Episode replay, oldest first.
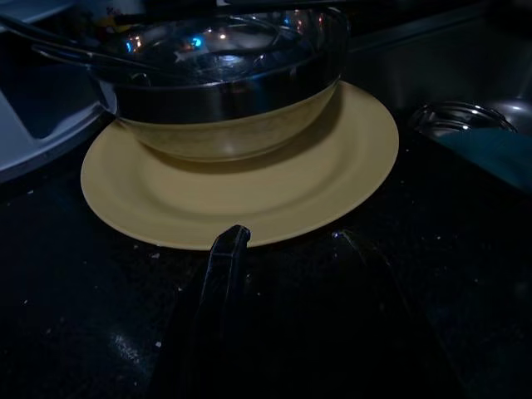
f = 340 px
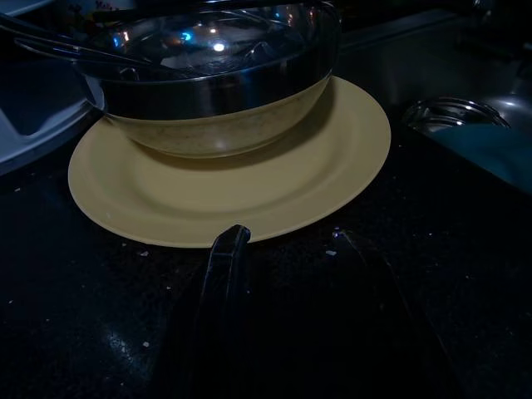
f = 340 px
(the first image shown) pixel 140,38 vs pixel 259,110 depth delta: 7.1cm
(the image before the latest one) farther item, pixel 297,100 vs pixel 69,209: pixel 69,209
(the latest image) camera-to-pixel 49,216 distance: 21.0cm
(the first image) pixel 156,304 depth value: 16.1cm
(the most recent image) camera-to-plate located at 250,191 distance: 20.5cm
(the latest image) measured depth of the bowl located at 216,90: 16.7cm
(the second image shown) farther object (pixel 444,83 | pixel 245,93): pixel 444,83
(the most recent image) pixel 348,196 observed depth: 17.9cm
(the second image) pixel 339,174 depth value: 19.9cm
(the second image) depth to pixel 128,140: 25.0cm
